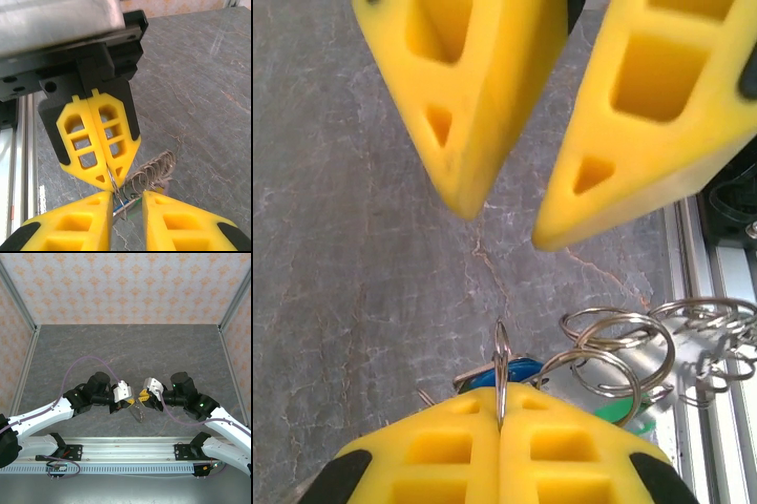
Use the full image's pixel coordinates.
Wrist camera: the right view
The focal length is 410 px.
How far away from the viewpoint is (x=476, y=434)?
0.228ft

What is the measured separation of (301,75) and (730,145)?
0.500 m

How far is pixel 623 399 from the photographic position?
0.806ft

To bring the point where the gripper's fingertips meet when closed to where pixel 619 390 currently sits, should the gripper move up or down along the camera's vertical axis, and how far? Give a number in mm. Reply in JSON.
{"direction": "down", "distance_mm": 48}

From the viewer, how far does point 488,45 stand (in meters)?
0.061

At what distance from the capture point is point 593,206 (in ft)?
0.207

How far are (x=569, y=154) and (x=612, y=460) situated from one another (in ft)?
0.151

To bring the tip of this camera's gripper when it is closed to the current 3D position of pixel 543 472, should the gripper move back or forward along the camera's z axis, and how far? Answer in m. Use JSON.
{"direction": "back", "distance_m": 0.034}

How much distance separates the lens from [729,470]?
0.239m

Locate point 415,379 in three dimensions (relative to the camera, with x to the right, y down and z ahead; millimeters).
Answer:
(-58, 82, 265)

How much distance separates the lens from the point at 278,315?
0.945 ft

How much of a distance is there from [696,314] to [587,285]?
0.246 ft

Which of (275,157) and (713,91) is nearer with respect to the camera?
(713,91)

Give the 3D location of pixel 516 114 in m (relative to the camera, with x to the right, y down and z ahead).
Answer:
(0.002, -0.028, 0.084)

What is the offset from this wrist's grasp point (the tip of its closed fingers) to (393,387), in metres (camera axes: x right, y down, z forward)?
(-0.070, 0.052, 0.168)

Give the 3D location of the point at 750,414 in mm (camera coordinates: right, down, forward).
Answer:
(151, 100, 256)

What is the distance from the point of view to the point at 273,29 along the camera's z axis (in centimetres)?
50.0

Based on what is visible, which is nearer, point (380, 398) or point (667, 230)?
point (380, 398)

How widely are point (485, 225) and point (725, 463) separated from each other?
0.736ft

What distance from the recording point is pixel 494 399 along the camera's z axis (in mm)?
82

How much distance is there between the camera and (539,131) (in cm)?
39.6

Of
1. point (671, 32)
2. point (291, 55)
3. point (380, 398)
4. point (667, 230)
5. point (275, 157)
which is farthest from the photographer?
point (291, 55)

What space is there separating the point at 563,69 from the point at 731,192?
22.6 cm

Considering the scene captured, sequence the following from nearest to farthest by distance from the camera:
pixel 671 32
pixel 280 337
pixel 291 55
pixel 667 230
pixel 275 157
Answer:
pixel 671 32 < pixel 280 337 < pixel 667 230 < pixel 275 157 < pixel 291 55

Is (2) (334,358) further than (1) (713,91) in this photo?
Yes

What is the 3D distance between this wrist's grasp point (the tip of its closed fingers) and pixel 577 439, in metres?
0.026

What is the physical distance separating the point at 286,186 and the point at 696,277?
0.346 m
